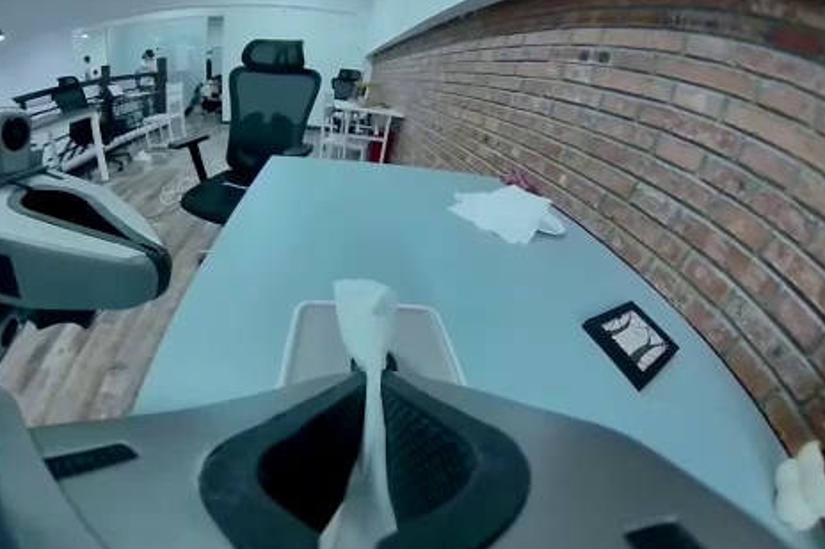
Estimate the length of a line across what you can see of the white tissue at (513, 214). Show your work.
True span ≈ 21.8 cm
Edge pixels: (465, 194), (554, 232)
Span in the image = √((554 - 465)² + (232 - 194)²) = 97 px
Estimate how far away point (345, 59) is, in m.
4.019
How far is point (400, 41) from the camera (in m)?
2.367
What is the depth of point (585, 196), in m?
0.598
